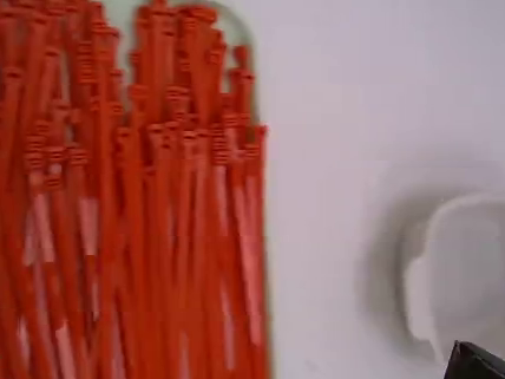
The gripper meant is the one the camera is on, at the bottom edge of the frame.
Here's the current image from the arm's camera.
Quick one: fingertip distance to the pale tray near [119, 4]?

23.4 cm

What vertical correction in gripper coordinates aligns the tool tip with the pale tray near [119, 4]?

up 5.9 cm

